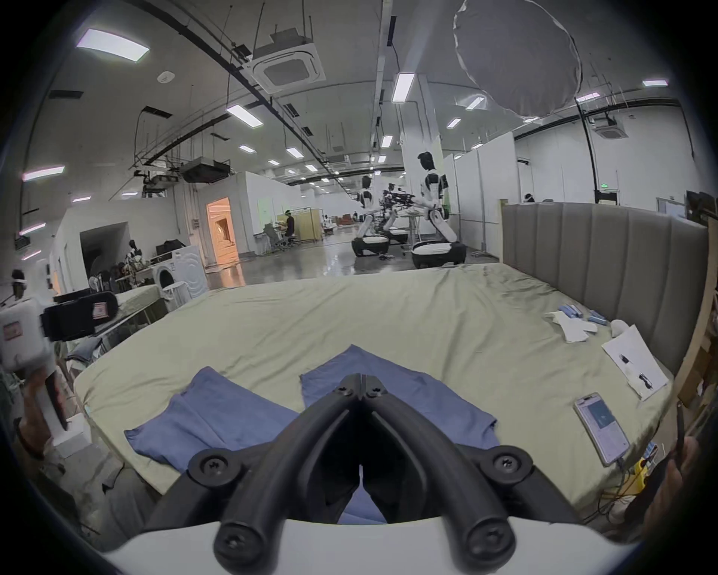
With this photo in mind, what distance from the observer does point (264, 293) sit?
1032mm

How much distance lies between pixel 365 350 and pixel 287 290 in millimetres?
671

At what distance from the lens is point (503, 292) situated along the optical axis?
68.9cm

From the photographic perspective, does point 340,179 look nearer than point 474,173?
No

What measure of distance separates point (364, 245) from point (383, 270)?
40.95 inches

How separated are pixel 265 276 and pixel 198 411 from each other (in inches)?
160.50

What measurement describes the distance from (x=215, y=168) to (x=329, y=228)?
466.0 centimetres

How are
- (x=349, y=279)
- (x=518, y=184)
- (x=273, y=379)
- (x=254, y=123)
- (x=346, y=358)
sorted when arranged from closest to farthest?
1. (x=273, y=379)
2. (x=346, y=358)
3. (x=349, y=279)
4. (x=518, y=184)
5. (x=254, y=123)

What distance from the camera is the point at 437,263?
8.246ft

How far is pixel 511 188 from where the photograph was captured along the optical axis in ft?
6.771

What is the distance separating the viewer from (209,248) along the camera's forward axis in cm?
665.5

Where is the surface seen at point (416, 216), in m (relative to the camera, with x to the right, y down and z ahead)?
(1.138, -1.398, 3.959)

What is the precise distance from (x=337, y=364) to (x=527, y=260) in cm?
97.8

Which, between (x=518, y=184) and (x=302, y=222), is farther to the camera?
(x=302, y=222)

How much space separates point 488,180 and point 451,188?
1.499 meters

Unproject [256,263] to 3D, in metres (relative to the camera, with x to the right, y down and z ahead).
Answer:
(-2.958, -0.709, 5.690)

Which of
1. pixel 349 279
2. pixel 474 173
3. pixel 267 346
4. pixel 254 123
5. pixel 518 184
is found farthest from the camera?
pixel 254 123

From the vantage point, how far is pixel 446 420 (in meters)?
0.275

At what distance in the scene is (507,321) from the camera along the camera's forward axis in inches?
19.98

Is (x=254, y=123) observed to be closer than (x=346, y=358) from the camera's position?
No

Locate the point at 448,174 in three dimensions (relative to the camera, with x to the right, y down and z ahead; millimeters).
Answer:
(1954, -2469, 3952)

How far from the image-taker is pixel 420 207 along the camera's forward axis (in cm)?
246.8

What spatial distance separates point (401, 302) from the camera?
2.412ft
